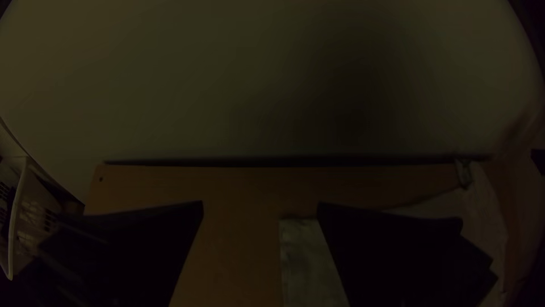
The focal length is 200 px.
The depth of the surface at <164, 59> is 5.8in.
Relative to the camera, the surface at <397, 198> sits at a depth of 9.1in.
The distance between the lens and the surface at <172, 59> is 5.9in.
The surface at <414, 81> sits 6.5in from the camera.
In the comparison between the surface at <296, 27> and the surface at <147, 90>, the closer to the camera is the surface at <296, 27>.
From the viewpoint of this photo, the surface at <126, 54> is 5.3in away.
